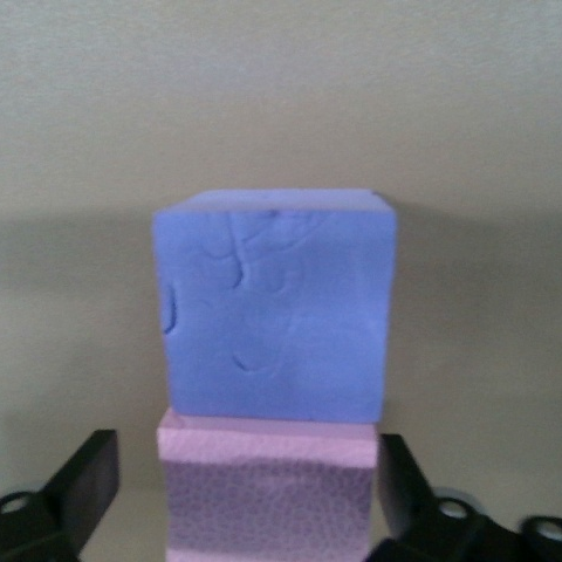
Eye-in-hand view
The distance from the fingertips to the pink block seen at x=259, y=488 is 3.4 cm.
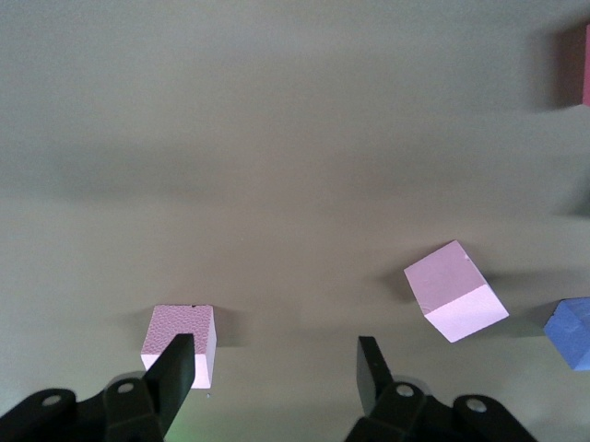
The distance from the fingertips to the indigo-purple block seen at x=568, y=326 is 41.4 cm.
